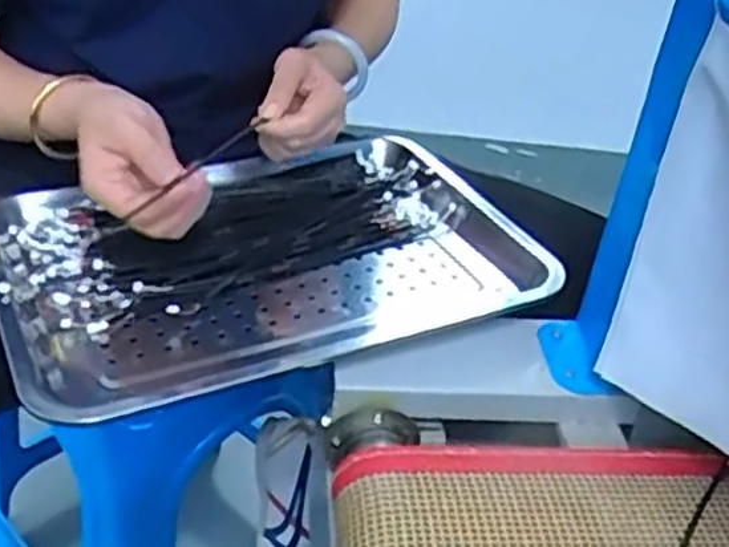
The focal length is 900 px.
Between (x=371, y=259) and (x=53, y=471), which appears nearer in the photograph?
(x=371, y=259)

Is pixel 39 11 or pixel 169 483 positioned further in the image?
pixel 169 483

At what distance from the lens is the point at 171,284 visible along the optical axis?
66.4 centimetres

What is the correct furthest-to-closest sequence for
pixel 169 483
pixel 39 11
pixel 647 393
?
pixel 169 483, pixel 39 11, pixel 647 393

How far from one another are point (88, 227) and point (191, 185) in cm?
13.7

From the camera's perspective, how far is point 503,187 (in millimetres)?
836

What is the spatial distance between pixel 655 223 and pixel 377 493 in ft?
0.777

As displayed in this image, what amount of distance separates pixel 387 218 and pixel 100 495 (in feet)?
1.360

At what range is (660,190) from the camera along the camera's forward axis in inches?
21.70

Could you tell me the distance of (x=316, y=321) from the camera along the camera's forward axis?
0.665 m

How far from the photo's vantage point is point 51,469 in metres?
1.193

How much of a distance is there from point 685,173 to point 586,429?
197mm

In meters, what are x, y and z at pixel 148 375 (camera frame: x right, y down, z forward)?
(-0.145, 0.068, 0.602)

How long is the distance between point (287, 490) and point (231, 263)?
1.245 ft

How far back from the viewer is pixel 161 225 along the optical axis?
59.4 cm

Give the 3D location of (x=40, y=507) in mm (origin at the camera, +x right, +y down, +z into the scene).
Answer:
(-438, 317, 1218)

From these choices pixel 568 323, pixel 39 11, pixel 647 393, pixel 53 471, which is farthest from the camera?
pixel 53 471

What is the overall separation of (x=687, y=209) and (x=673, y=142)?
4.5 cm

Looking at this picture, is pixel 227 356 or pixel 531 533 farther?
pixel 227 356

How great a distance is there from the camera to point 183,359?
61.3 cm

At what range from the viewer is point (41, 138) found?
0.681 meters

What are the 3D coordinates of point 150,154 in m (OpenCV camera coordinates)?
(-0.139, -0.077, 0.587)

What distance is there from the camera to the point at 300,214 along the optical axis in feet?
2.429
